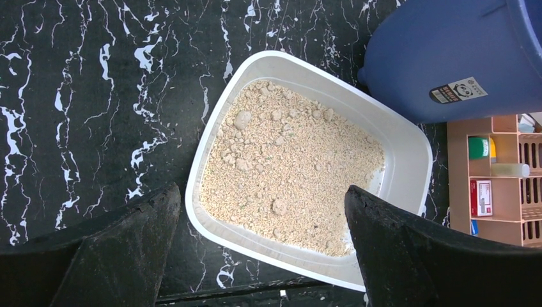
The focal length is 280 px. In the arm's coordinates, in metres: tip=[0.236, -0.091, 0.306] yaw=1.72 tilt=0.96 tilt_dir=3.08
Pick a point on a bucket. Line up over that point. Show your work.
Bucket: pixel (452, 68)
Going straight down, the gripper lands at: (209, 177)
Gap right in the image ≈ 0.267 m
Gap up in the image ≈ 0.133 m
Image right, in the arm's axes = (cos(yaw), sin(yaw)) = (cos(1.72), sin(1.72)) = (-0.149, 0.989)
Image up, in the arm's axes = (-sin(yaw), cos(yaw)) = (-0.989, -0.149)
Move = gap right · image right + gap up · image up = 0.267 · (-0.149, 0.989) + 0.133 · (-0.989, -0.149) = (-0.171, 0.244) m
New position = tip + move = (0.236, -0.091) + (-0.171, 0.244) = (0.065, 0.153) m
Length of the move = √((-0.171)² + 0.244²) = 0.298 m
Lined up before the move (within 0.02 m)? 0.298 ≥ 0.02, so no
